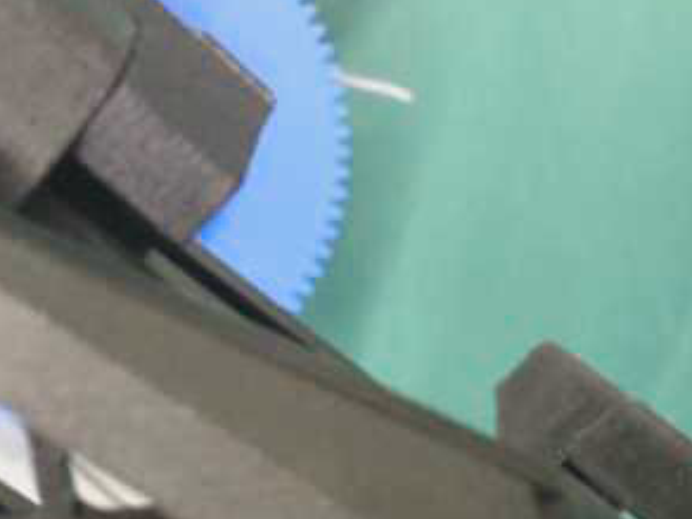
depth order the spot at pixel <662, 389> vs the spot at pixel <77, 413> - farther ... The spot at pixel <662, 389>
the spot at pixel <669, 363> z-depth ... 34.9cm
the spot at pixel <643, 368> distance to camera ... 34.8cm
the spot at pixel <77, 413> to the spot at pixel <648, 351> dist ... 27.2cm
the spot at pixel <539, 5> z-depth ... 34.5cm
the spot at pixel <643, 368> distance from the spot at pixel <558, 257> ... 3.2cm
